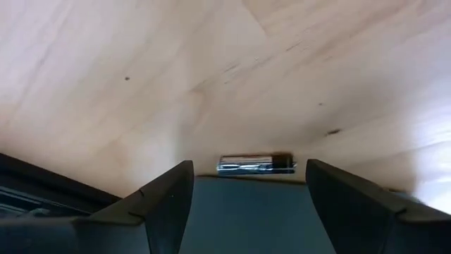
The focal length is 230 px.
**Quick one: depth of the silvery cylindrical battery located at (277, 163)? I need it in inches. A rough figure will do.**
The camera is 5in from the silvery cylindrical battery located at (277, 163).

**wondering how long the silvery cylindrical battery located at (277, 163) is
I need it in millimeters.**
45mm end to end.

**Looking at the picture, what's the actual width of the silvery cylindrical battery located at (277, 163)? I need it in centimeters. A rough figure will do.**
roughly 1cm

